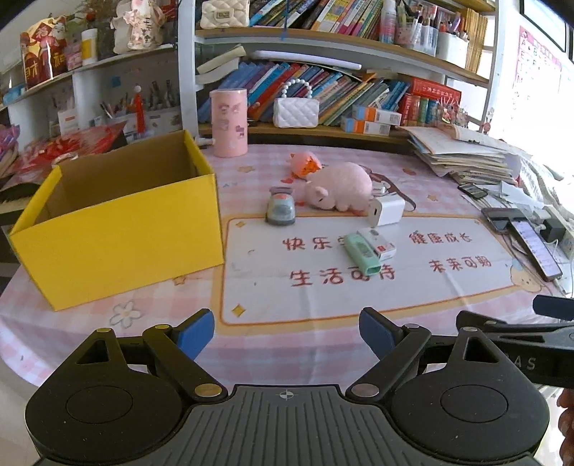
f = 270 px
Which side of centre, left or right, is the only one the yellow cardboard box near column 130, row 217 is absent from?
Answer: Right
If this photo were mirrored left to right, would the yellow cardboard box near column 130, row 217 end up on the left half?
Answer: No
